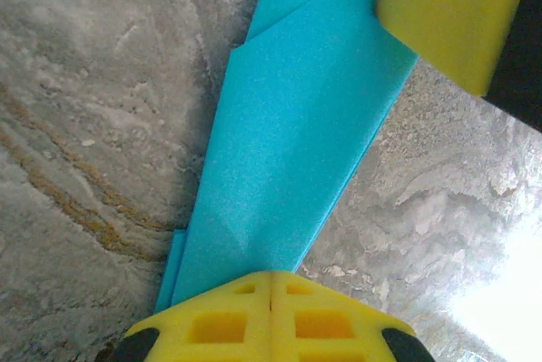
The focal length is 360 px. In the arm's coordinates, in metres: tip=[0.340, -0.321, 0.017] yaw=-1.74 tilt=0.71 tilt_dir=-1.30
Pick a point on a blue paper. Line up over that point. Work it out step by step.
Blue paper: pixel (304, 122)
Where the gripper would land: (263, 289)
Offset right in the image ≈ 0.008 m
Offset up in the image ≈ 0.044 m
Image right, in the arm's axes = (cos(yaw), sin(yaw)) = (cos(-1.74), sin(-1.74)) = (-0.168, -0.986)
Image up, in the arm's axes = (-sin(yaw), cos(yaw)) = (0.986, -0.168)
Move = offset right * image right + offset up * image up = 0.008 * (-0.168, -0.986) + 0.044 * (0.986, -0.168) = (0.042, -0.015) m
Target = tip + move = (0.340, -0.321) + (0.042, -0.015) = (0.382, -0.336) m
Length of the move = sqrt(0.042^2 + (-0.015)^2) = 0.045 m
Lined up before the move (within 0.02 m)? 0.045 >= 0.02, so no
